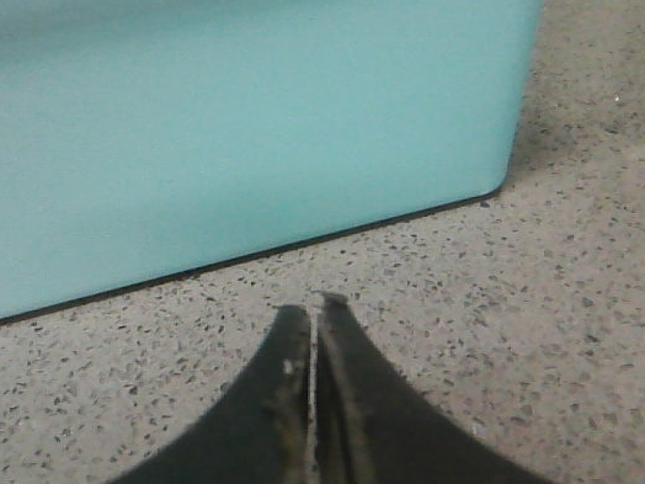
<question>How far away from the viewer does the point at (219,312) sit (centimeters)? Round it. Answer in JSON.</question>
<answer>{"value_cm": 18}</answer>
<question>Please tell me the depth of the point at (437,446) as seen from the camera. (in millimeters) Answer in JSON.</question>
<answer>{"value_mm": 68}</answer>
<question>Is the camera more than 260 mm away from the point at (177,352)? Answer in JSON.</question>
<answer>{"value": false}</answer>
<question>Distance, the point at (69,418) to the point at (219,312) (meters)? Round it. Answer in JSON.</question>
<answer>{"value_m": 0.05}</answer>
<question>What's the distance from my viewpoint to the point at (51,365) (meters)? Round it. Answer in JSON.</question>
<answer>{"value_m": 0.17}</answer>
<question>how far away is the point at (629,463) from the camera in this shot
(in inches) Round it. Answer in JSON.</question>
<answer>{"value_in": 6}</answer>
